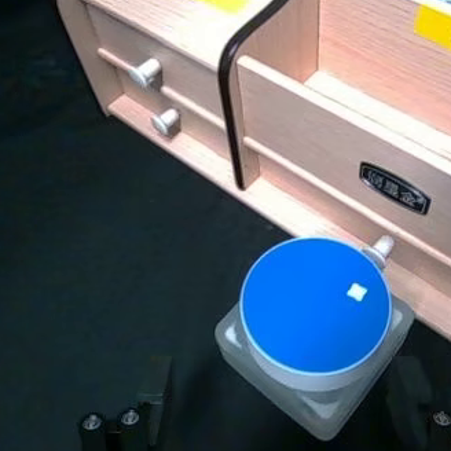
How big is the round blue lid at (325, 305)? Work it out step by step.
Physical size ~ 5.3 cm
Edge pixels: (241, 305), (389, 305)
Apparent size = 389 - 241 = 148 px
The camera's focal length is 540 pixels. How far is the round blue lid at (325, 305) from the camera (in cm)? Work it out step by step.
Depth = focal length * physical size / apparent size = 540 * 5.3 / 148 = 19.3 cm
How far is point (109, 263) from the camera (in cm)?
27.1
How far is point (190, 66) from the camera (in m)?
0.247
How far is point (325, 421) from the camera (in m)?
0.196
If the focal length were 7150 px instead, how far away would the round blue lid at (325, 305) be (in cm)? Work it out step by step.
Depth = focal length * physical size / apparent size = 7150 * 5.3 / 148 = 256.0 cm
